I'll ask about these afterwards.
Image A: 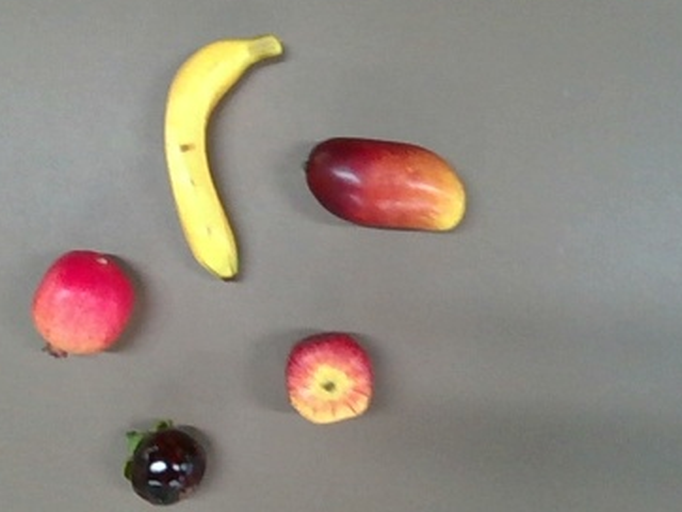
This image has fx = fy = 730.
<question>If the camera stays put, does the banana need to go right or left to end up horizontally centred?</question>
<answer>Right.</answer>
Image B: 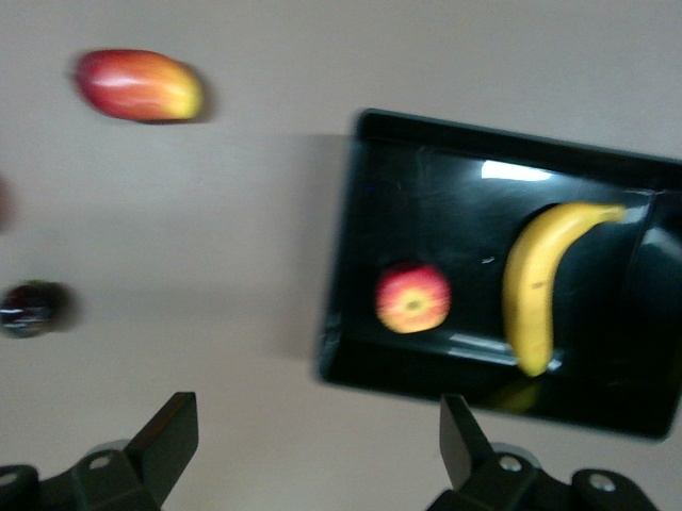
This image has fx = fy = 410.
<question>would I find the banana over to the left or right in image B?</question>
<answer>Right.</answer>
